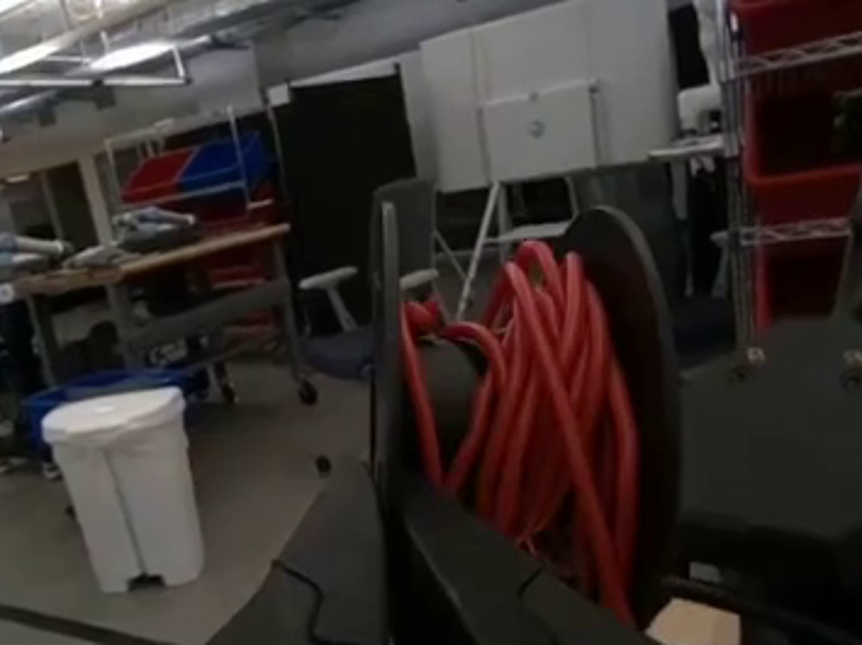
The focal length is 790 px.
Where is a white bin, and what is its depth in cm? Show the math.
Location: (115, 436)
Edges: (70, 500), (191, 482)
Size in pixels = √((191 − 70)² + (500 − 482)²) = 122 px
True size ≈ 38.8 cm
Depth = focal length × true size ÷ size in pixels = 790 × 38.8 ÷ 122 = 251.2 cm
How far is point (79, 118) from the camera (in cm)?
623.6
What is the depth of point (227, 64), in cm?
604.4
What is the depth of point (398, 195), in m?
3.13
